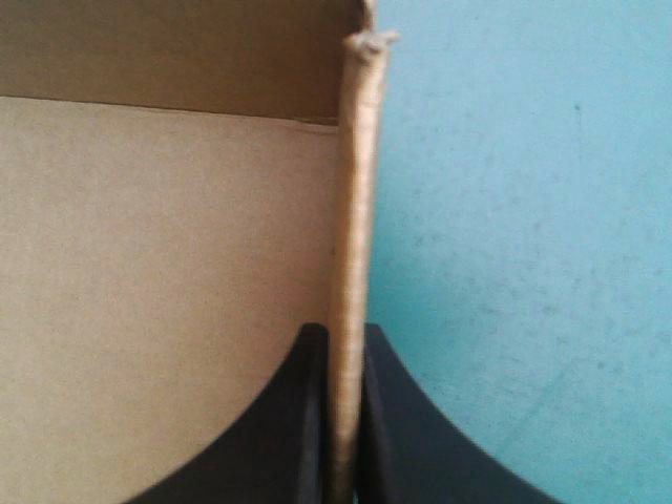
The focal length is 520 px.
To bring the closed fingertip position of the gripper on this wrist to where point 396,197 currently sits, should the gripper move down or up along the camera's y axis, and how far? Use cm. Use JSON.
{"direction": "up", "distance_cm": 4.2}

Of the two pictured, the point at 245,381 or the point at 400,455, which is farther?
the point at 245,381

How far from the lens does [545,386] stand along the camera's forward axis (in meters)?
0.169

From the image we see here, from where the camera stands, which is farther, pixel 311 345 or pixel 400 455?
pixel 311 345

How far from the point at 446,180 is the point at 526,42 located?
0.156 ft

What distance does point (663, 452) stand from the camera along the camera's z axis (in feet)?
0.557

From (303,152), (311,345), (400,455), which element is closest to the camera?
(400,455)

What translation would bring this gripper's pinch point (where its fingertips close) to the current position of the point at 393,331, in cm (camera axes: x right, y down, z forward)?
(1.8, 0.2, 4.7)

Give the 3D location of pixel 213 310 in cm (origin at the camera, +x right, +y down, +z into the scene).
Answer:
(-3.8, 2.6, 16.4)

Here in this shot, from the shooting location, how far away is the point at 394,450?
72 mm

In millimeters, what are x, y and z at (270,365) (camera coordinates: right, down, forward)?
(-20, 44, 165)

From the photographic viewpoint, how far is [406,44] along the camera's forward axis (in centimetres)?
16.1

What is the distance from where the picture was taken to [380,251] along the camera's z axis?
0.547ft

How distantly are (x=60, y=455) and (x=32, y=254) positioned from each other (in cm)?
6.8

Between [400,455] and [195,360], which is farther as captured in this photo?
[195,360]

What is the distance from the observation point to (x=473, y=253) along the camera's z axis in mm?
166

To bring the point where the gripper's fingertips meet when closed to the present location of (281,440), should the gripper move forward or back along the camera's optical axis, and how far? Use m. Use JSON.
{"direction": "back", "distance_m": 0.048}

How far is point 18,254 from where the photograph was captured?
0.549 ft

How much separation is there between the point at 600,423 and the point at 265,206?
0.129 m

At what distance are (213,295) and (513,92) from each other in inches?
4.44

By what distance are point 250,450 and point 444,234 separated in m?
0.110

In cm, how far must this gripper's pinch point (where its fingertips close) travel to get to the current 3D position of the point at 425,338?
5.5

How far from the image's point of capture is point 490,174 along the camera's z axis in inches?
6.45

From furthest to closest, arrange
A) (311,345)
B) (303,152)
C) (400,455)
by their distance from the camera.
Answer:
(303,152), (311,345), (400,455)

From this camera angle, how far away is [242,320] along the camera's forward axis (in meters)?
0.164

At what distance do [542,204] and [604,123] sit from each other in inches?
1.20

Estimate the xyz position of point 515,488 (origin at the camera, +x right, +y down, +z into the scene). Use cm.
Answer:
(2.2, 3.1, 6.3)
